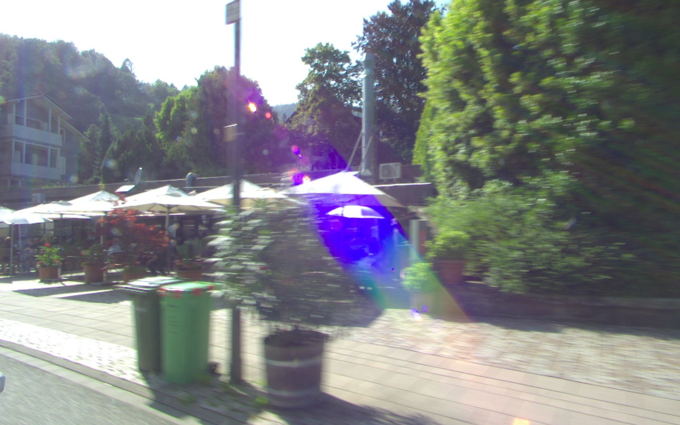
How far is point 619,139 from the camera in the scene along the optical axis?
6264 millimetres

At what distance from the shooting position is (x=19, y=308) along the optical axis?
24.9 ft

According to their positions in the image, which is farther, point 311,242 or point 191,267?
point 191,267

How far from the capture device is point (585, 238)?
6.43m

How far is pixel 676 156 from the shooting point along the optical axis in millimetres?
5873

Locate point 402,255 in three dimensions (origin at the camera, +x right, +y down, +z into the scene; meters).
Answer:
(1.67, 1.10, 10.48)

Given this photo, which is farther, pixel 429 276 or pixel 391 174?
pixel 391 174

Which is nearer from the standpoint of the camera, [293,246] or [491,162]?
[293,246]

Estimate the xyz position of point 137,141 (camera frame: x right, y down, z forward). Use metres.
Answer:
(-20.07, -6.79, 40.06)

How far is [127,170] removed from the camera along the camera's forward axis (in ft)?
125

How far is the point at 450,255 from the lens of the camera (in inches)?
266

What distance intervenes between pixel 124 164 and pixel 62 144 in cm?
695

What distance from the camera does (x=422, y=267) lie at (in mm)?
6911

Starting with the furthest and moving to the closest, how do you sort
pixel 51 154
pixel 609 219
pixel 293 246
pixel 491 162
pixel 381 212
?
pixel 51 154
pixel 381 212
pixel 491 162
pixel 609 219
pixel 293 246

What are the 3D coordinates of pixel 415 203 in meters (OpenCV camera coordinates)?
(2.70, -0.29, 13.95)

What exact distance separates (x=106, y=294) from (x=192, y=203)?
2729 millimetres

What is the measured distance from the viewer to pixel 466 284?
707cm

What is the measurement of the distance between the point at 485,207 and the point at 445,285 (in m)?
2.21

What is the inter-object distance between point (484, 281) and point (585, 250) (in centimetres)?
174

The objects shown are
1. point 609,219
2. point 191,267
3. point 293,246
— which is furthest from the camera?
point 191,267

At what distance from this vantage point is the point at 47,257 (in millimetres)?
12668

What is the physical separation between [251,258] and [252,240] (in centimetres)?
16

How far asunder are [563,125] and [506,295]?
3.03 meters
